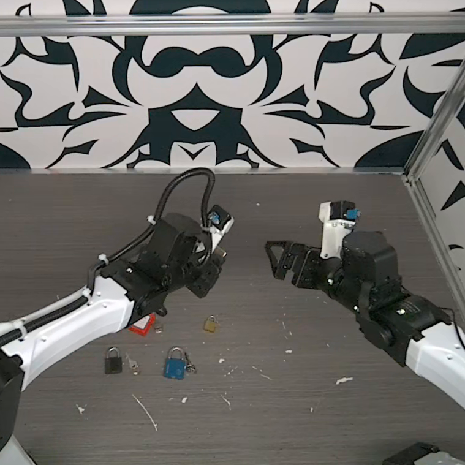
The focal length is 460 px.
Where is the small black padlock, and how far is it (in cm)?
(113, 362), 90.1 cm
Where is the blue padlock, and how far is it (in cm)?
(174, 369), 89.1 cm
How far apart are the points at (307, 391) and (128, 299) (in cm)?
48.0
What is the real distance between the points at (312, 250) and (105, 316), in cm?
34.1
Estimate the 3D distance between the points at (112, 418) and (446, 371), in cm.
56.6
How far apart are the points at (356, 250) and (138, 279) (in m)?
0.294
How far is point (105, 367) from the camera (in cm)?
89.6
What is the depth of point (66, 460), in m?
0.803
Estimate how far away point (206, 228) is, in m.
0.720
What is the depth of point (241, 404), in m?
0.862
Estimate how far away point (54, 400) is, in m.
0.862
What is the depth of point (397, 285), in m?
0.621
